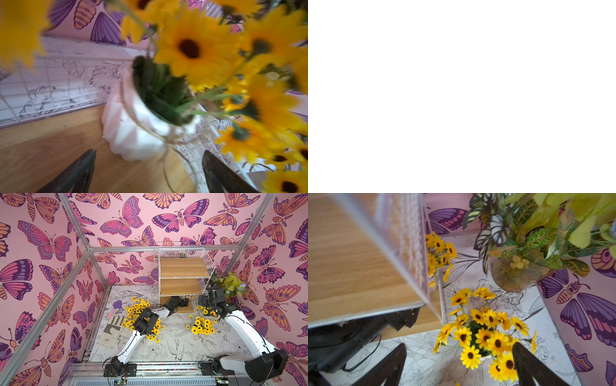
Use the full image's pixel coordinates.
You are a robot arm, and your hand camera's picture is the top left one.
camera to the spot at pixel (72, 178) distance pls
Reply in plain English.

The distance between the lens and the spot at pixel (72, 178) is 65 mm.

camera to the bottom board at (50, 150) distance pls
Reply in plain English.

The distance between the lens and the bottom board at (50, 150) is 102 mm.

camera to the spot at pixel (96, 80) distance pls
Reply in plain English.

The distance between the lens and the spot at pixel (96, 80) is 179 mm.

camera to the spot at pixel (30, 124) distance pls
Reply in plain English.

The distance between the lens and the spot at pixel (30, 124) is 109 mm.

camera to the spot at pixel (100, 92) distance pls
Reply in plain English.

The distance between the lens and the spot at pixel (100, 92) is 170 mm.

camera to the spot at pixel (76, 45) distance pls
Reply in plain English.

The distance between the lens and the spot at pixel (76, 45) is 203 mm.

